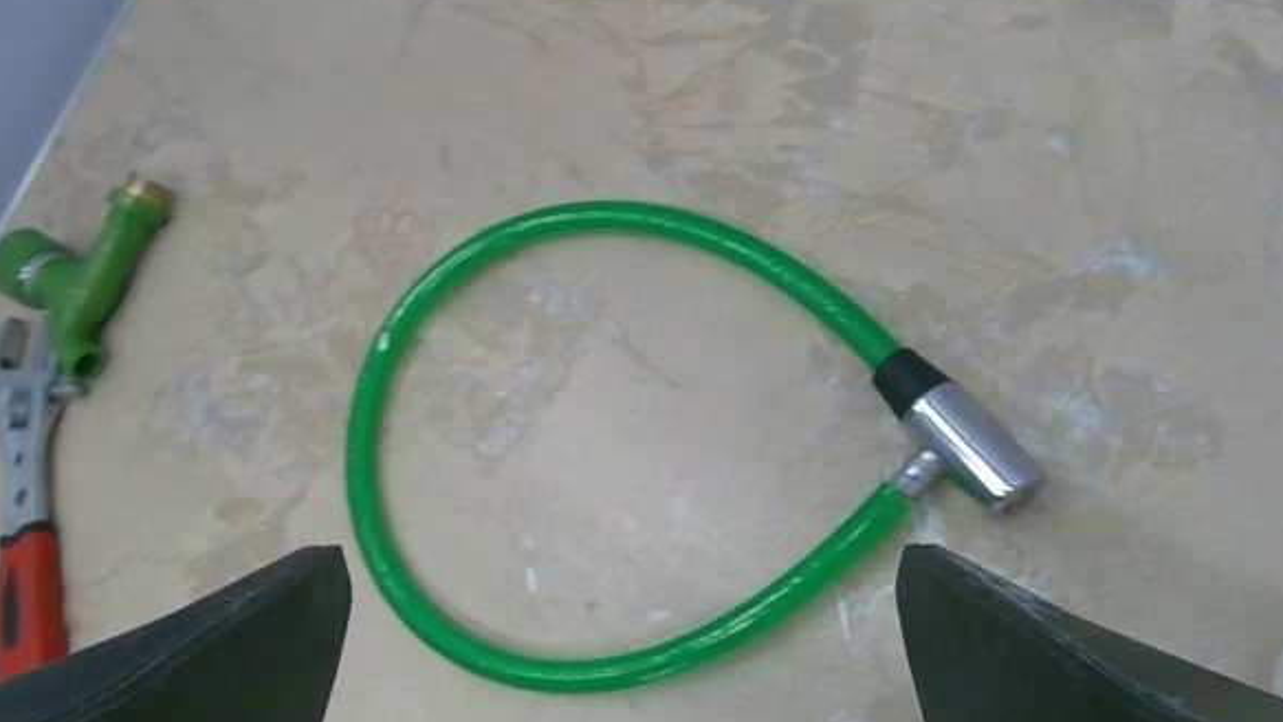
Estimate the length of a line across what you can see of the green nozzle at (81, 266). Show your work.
Actual size ≈ 6.8 cm
Endpoints: (7, 234), (126, 286)
Size in pixels = √((126 − 7)² + (286 − 234)²) = 130 px
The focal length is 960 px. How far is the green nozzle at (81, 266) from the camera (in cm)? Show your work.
Depth = focal length × actual size ÷ size in pixels = 960 × 6.8 ÷ 130 = 50.2 cm
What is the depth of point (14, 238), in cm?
48.2
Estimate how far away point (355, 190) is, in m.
0.443
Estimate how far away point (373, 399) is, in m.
0.396
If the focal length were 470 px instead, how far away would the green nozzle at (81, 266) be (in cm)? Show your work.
Depth = focal length × actual size ÷ size in pixels = 470 × 6.8 ÷ 130 = 24.6 cm
